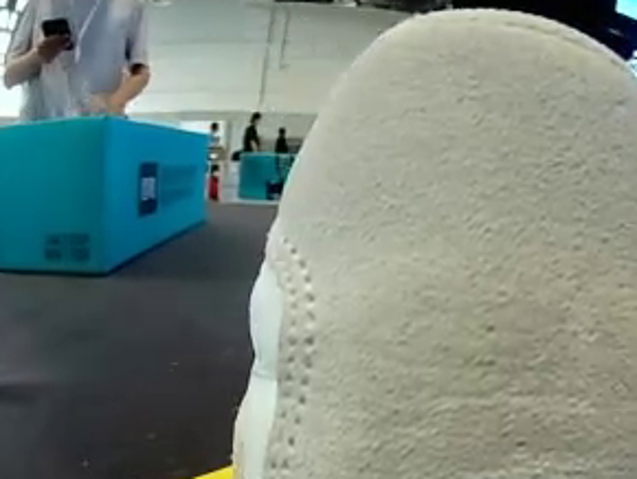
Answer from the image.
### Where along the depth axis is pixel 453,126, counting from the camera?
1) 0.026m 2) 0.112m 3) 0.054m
3) 0.054m

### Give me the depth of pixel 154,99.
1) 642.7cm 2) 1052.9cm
1) 642.7cm

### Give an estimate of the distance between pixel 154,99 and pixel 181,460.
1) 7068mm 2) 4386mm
1) 7068mm

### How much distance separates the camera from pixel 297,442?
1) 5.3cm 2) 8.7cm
1) 5.3cm

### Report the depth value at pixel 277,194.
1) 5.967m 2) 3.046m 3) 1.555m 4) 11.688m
3) 1.555m

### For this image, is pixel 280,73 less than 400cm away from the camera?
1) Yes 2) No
2) No

